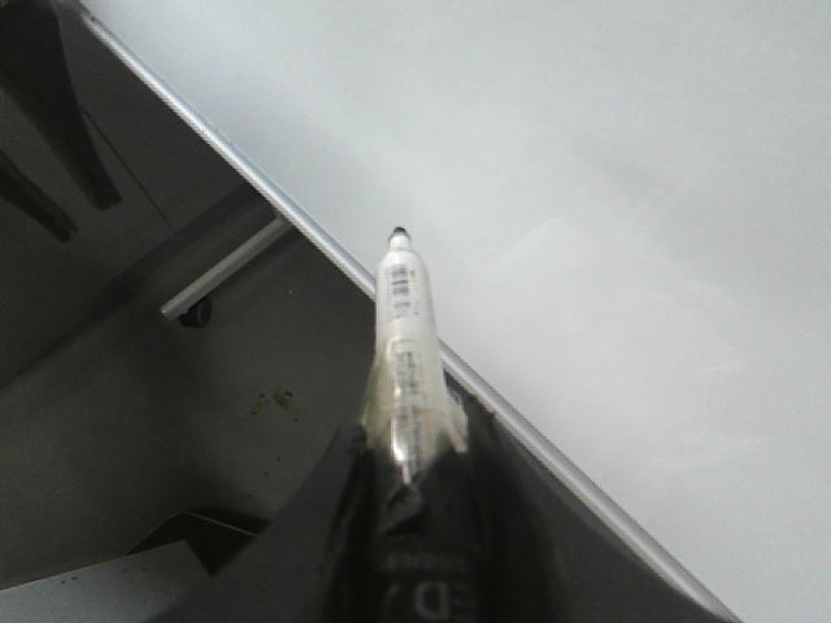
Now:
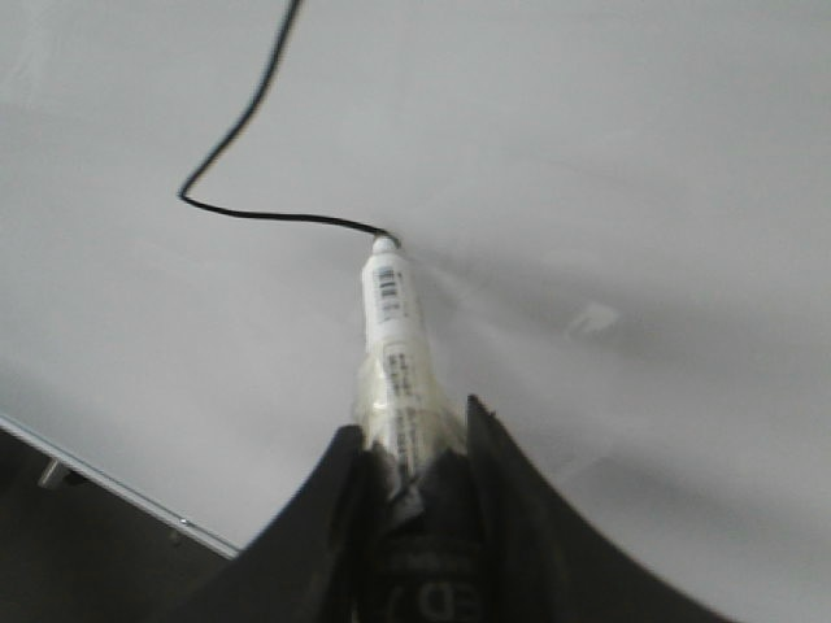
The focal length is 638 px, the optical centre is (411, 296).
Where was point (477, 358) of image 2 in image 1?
out of view
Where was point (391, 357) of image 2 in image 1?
moved
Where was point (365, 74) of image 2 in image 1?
out of view
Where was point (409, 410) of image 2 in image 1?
moved
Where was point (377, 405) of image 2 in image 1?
moved
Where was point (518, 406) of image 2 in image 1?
out of view
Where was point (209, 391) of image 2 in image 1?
[567, 205]
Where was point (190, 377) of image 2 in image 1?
[554, 188]
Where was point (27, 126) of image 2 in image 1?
out of view
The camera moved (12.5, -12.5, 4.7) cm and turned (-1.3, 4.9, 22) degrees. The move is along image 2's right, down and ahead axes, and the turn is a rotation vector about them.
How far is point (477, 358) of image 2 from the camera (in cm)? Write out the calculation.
Same point in image 1: out of view, so can't triangulate
Estimated depth ≈ 21.0 cm
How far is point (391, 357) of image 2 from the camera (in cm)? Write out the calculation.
Same point in image 1: it moved, so can't triangulate
Estimated depth ≈ 13.0 cm
